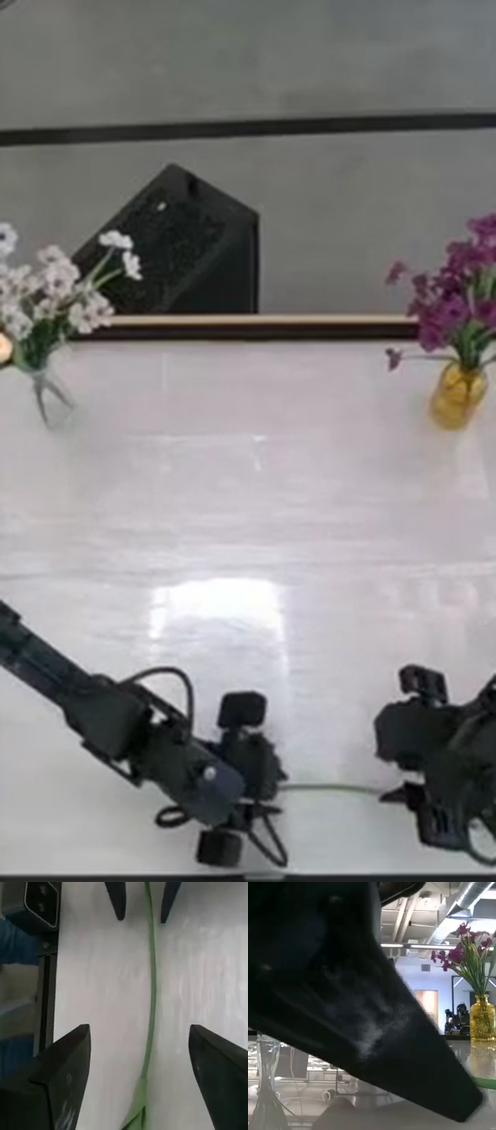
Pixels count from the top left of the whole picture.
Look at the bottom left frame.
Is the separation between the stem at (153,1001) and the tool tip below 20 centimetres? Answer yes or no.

yes

